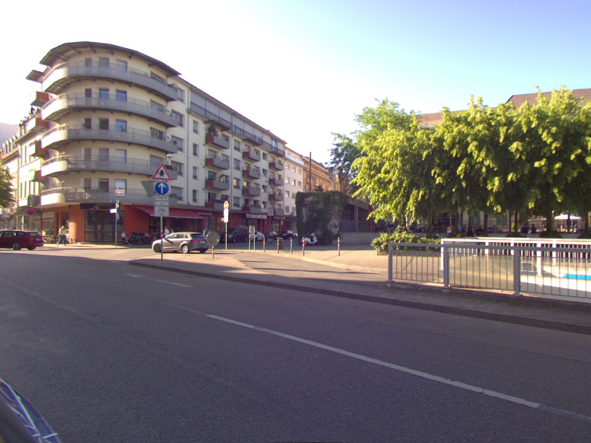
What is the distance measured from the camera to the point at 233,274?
11.7m

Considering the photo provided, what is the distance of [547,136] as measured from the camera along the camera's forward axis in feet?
49.6

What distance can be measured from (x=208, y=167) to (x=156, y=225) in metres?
9.75

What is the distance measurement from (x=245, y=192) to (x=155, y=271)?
44.1 metres

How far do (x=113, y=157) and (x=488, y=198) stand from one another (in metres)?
33.0

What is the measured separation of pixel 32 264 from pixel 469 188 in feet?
62.8

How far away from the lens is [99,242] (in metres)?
35.5

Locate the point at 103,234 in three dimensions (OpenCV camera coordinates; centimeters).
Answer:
(-1840, 126, 3630)

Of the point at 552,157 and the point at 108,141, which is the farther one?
the point at 108,141

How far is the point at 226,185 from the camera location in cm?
5060

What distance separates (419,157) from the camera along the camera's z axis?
717 inches

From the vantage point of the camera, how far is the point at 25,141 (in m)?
50.6

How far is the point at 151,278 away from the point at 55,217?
35528 millimetres

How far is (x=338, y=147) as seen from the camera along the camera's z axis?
3822 cm

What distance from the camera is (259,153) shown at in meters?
63.7

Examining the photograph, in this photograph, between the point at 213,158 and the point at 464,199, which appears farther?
the point at 213,158

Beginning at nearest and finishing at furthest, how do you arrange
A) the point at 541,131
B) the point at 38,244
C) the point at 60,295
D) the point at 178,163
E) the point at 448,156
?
the point at 60,295 → the point at 541,131 → the point at 448,156 → the point at 38,244 → the point at 178,163

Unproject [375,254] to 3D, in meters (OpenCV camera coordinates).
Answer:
(4.34, 1.72, 19.64)

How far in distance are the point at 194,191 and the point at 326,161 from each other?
19.0 m

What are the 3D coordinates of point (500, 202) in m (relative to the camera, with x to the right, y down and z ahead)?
(9.52, -0.84, 16.63)

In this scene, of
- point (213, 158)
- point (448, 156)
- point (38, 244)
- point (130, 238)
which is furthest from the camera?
point (213, 158)

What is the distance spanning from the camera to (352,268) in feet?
45.6

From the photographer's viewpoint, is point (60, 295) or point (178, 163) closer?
point (60, 295)
